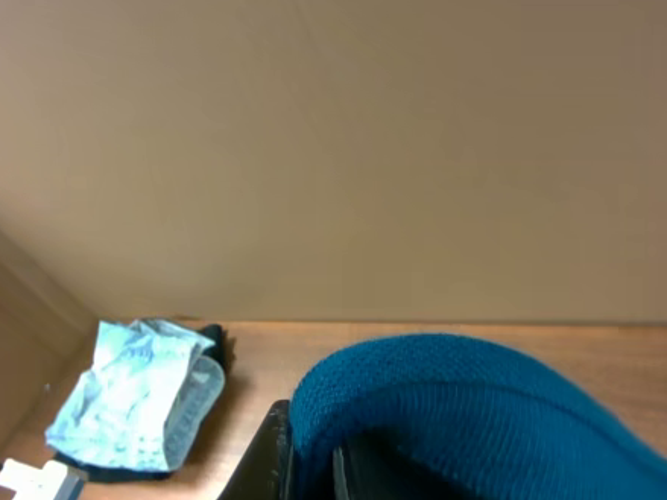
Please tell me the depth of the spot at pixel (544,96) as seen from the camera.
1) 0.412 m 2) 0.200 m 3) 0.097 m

1)

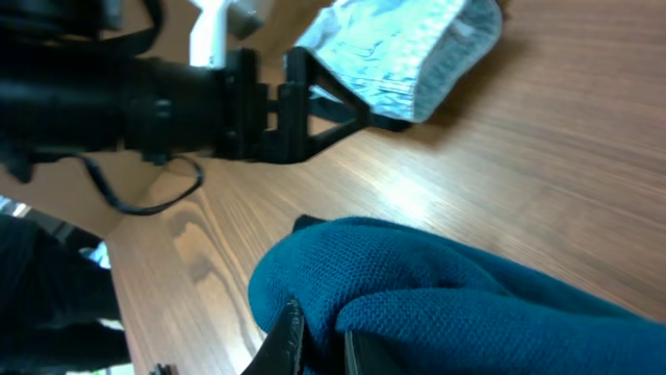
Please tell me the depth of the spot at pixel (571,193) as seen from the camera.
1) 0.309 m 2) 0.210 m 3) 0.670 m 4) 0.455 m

1)

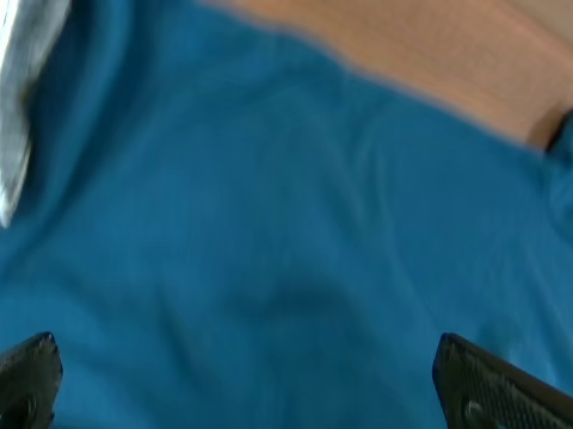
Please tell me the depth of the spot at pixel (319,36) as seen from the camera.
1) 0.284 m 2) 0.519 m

1)

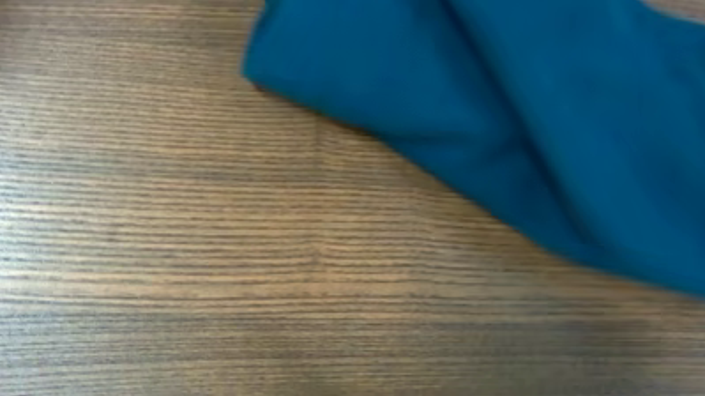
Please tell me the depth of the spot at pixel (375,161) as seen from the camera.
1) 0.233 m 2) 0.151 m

1)

